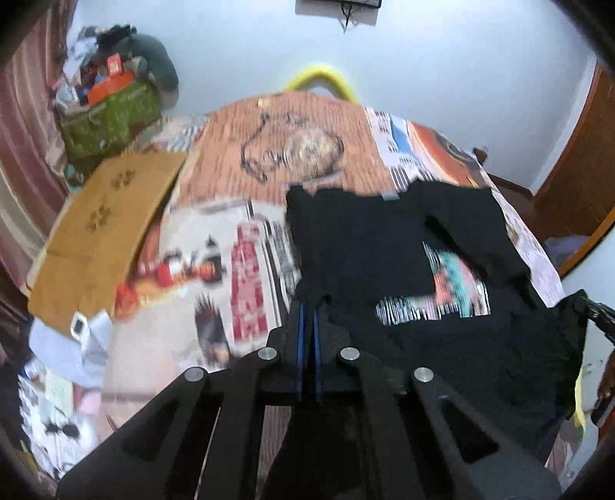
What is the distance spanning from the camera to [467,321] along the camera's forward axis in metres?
0.205

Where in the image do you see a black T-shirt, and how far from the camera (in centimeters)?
[365,246], 28.0 centimeters

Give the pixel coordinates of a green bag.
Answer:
(112, 115)

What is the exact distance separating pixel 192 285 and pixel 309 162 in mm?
328

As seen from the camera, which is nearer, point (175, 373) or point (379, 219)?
point (175, 373)

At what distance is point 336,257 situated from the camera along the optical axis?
0.882 ft

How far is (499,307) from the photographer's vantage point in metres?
0.222

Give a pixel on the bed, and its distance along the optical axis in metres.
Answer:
(269, 162), 0.457 metres

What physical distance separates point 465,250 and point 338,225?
0.180 metres

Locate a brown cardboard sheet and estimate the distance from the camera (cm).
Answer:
(104, 231), 35.2 cm

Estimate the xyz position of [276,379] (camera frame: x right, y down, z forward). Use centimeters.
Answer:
(-1.1, 4.5, 7.3)

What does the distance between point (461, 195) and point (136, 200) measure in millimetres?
641

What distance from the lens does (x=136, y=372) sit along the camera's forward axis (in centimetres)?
17.5

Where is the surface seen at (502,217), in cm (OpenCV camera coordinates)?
(33.6, -5.3, 30.4)

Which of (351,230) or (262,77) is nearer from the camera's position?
(351,230)

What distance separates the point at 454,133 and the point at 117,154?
2.071 metres

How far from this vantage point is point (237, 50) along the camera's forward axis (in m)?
0.885

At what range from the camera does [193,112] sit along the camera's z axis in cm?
116.8

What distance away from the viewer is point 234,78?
1023 millimetres

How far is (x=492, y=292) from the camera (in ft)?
0.770

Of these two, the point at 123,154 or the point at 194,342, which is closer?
the point at 194,342
